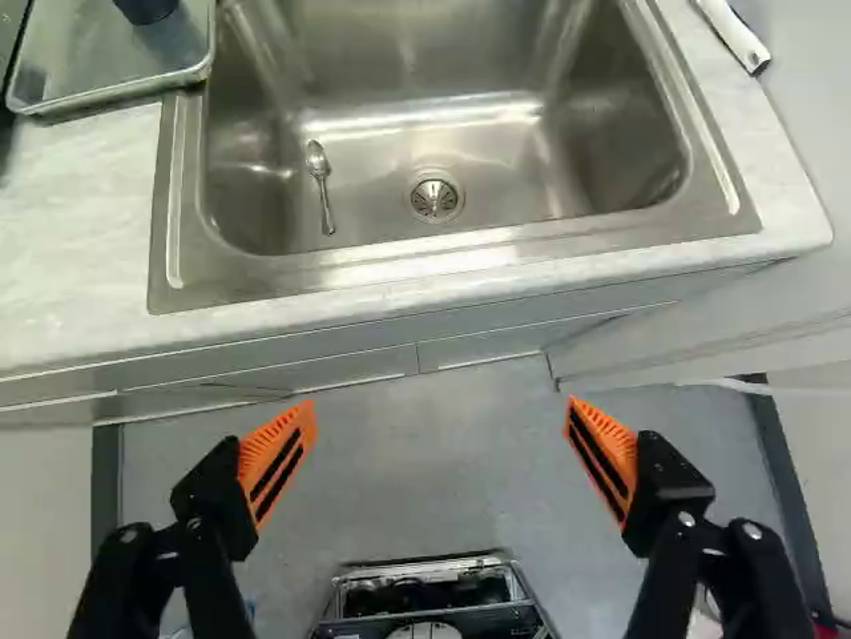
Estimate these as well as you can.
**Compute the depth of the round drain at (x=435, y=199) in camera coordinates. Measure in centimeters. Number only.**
57.6

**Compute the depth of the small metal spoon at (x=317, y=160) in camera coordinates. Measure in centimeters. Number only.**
55.7

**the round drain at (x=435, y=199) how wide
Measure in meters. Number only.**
0.094

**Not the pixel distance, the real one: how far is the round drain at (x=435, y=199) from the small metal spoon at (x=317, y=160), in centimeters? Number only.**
21.7

